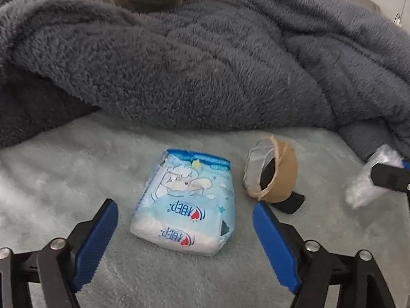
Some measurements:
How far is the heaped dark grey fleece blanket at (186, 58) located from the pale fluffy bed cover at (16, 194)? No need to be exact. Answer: 7 inches
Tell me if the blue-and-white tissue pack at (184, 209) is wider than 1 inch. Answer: yes
